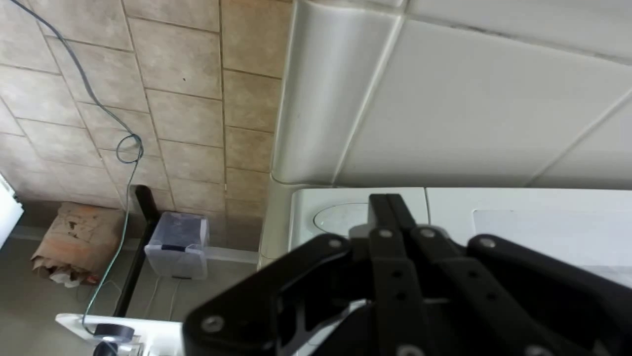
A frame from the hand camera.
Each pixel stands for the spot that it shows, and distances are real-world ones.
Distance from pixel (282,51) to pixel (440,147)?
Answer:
The distance is about 113.3 cm.
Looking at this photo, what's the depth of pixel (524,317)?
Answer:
Maybe 7.8 cm.
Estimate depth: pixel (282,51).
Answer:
It's 128.7 cm away.
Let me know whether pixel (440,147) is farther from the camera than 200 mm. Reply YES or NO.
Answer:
YES
